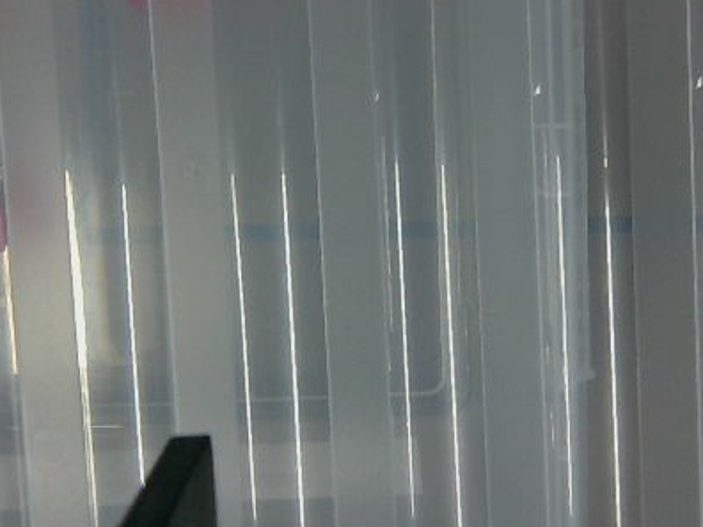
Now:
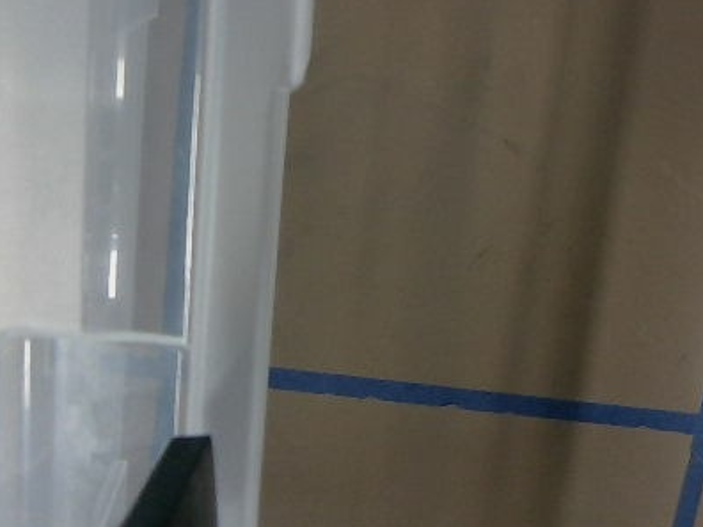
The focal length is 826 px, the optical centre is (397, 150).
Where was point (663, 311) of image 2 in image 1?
out of view
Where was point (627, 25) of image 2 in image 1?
out of view
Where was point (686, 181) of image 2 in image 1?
out of view
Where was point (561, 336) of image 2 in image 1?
out of view
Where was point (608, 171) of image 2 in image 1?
out of view
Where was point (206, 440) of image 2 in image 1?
on the gripper
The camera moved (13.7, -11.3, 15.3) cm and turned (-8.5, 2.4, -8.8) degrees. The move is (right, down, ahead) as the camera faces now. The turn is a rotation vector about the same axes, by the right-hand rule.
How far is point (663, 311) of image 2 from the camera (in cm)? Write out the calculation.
Match in image 1: out of view, so can't triangulate
Estimated depth ≈ 35.8 cm
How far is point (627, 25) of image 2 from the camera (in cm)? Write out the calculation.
Match in image 1: out of view, so can't triangulate
Estimated depth ≈ 33.2 cm
